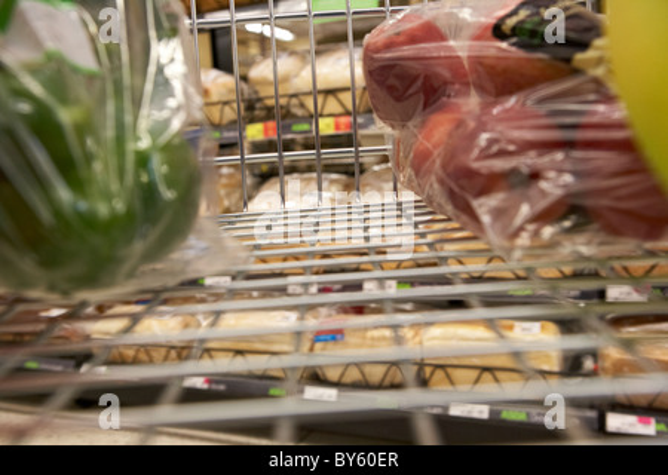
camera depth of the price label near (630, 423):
134 centimeters
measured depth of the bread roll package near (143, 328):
148 centimeters
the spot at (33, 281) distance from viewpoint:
68 centimeters
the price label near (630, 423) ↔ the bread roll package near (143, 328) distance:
85 centimeters
